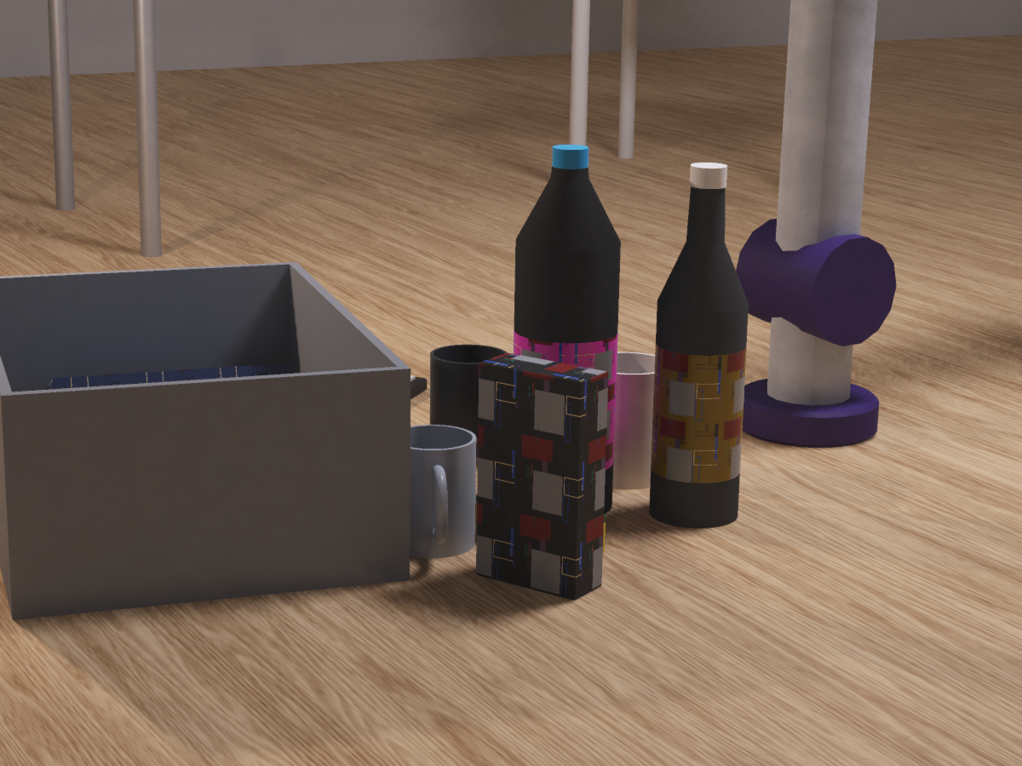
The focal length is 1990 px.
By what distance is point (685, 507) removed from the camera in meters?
1.67

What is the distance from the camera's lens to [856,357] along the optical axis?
2238 mm

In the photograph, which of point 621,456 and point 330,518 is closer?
point 330,518

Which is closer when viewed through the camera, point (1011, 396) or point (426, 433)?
point (426, 433)

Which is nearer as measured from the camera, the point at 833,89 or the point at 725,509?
the point at 725,509

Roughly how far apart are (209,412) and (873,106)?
10.367 feet

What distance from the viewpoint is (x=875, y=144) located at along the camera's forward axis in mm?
3835

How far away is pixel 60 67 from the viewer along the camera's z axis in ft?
9.71

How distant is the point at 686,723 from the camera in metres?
1.30

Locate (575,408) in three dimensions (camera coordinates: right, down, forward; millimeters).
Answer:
(47, 19, 1470)

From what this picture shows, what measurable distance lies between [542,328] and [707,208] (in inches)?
6.57

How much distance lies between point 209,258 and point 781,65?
279.0 cm

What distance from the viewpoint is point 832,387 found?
1.92 metres

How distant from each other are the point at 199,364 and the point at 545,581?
48.9cm

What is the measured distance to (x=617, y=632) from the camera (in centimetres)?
144.9

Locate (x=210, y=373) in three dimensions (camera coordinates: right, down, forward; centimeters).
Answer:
(-26.6, -0.9, 176.6)

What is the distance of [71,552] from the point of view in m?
1.45
